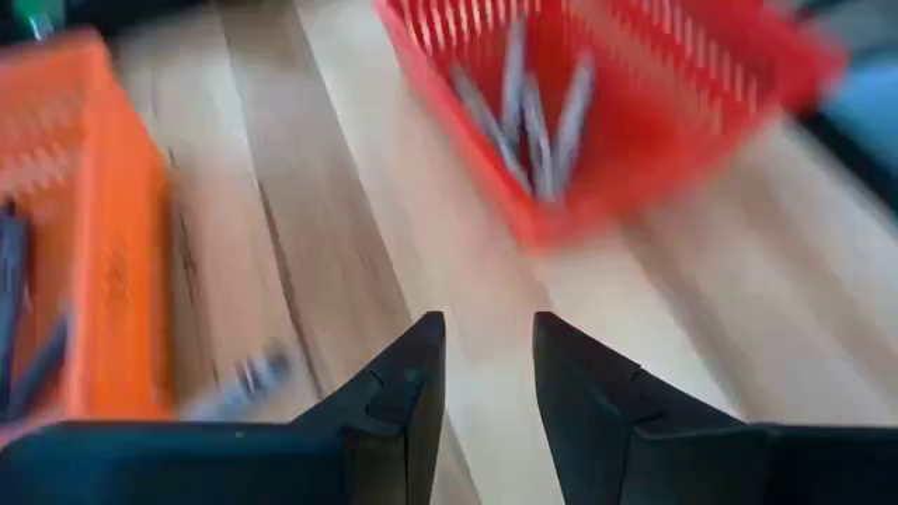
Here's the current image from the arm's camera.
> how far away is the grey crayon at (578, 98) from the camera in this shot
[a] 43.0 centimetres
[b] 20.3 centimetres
[b] 20.3 centimetres
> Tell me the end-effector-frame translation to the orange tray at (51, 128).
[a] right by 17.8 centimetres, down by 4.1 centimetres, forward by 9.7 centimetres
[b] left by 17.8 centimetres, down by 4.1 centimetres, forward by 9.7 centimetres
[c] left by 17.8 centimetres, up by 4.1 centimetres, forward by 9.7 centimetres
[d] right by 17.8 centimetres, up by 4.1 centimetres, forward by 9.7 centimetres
[c] left by 17.8 centimetres, up by 4.1 centimetres, forward by 9.7 centimetres
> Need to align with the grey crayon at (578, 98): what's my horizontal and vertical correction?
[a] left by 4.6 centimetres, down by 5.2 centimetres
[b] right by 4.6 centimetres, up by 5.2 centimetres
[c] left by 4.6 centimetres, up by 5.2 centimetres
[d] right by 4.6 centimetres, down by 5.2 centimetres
[b] right by 4.6 centimetres, up by 5.2 centimetres
